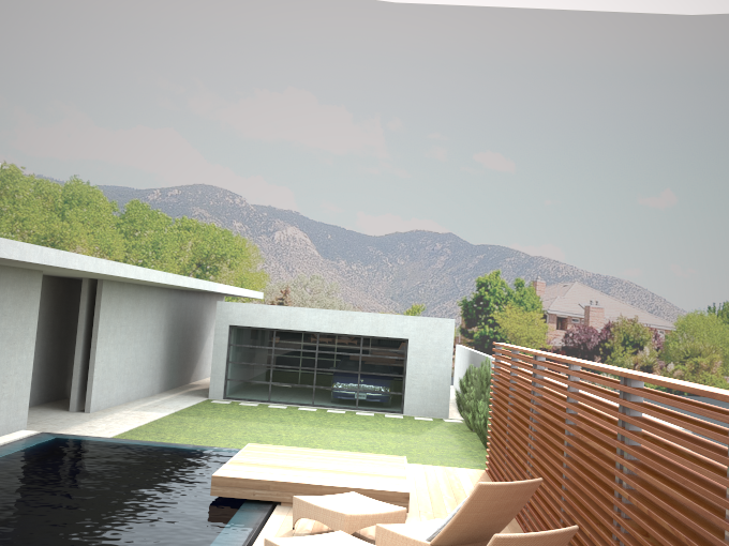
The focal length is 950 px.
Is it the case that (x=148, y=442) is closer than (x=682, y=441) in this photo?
No

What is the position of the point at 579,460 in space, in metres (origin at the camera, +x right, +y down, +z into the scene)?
(1.54, 1.35, 6.93)

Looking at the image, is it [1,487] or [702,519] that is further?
[1,487]

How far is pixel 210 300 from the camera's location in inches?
1339

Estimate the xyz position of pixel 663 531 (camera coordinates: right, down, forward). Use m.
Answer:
(1.53, 1.33, 4.98)

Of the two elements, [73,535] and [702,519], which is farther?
[73,535]

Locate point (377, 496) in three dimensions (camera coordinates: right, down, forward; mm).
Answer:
(130, 2229, 9587)

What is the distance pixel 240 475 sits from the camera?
32.0ft

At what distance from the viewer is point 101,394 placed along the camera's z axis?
71.5 feet

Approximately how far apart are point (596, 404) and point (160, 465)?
6.55 meters

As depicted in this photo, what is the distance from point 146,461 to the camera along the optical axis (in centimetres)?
1160

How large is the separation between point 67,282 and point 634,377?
774 inches

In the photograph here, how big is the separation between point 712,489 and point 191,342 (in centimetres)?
2800

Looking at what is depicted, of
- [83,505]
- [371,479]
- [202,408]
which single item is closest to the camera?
[83,505]

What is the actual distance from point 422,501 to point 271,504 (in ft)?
5.82

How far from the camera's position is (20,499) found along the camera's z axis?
8969mm

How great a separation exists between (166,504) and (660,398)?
573 centimetres

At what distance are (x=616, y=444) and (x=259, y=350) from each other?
21.8m

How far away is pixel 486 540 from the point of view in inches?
300

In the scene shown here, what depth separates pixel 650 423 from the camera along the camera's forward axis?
5.34 metres

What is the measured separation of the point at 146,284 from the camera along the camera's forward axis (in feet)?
76.9

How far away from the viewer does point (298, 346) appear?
27.1 m

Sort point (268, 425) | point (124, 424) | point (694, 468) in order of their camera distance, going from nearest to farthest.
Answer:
point (694, 468)
point (124, 424)
point (268, 425)
